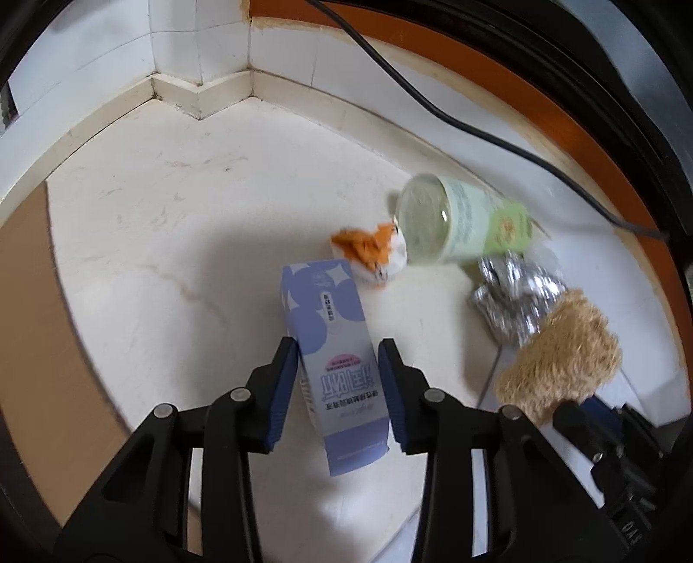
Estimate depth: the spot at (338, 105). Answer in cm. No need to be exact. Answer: Looks like 24 centimeters.
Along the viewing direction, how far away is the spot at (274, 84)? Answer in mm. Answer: The depth is 258 millimeters.
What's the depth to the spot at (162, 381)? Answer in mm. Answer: 127 millimeters or so.
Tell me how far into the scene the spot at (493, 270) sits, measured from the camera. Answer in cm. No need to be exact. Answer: About 17 centimeters from the camera.
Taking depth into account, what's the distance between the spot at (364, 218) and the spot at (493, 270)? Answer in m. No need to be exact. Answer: Looks like 0.11 meters.
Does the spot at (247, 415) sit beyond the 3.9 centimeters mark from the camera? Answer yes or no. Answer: Yes
